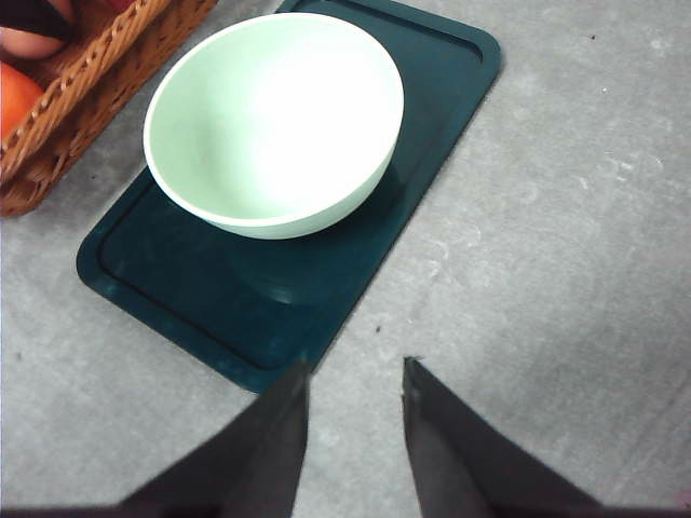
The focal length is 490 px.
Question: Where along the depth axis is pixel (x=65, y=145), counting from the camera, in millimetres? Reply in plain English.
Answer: The distance from the camera to pixel (x=65, y=145) is 307 millimetres.

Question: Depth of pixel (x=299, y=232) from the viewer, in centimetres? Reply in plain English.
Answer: The depth of pixel (x=299, y=232) is 24.9 centimetres.

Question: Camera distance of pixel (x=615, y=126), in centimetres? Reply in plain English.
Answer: Along the camera's viewing axis, pixel (x=615, y=126) is 29.3 centimetres out.

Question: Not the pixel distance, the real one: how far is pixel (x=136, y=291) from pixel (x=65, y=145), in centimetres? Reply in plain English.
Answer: From pixel (x=136, y=291) to pixel (x=65, y=145) it is 11.0 centimetres.

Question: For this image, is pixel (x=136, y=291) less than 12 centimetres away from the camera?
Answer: no

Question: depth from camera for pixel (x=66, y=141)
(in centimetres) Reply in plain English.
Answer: Seen from the camera, pixel (x=66, y=141) lies at a depth of 30.6 centimetres.

